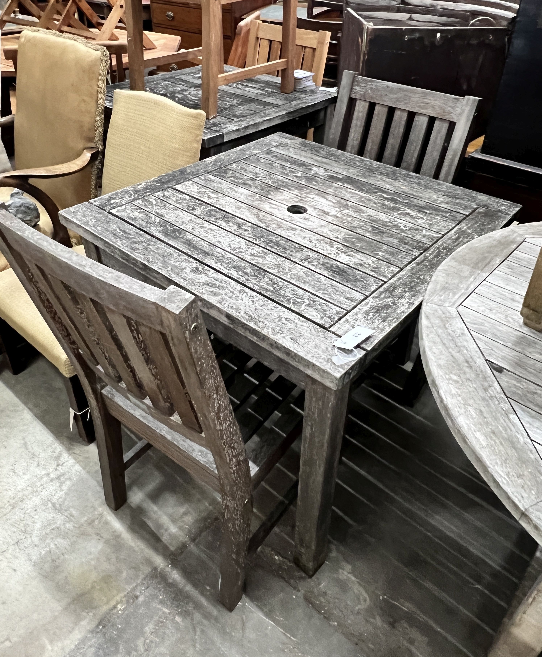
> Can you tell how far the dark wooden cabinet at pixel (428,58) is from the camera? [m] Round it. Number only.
3.0
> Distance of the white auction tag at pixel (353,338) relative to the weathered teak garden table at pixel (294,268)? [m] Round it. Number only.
0.3
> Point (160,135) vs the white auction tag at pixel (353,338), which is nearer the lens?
white auction tag at pixel (353,338)
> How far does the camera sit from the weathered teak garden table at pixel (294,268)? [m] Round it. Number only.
1.8
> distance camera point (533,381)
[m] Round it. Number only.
1.5
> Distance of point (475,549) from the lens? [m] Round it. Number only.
2.1
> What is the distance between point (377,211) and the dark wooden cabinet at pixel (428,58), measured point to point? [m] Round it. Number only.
1.2
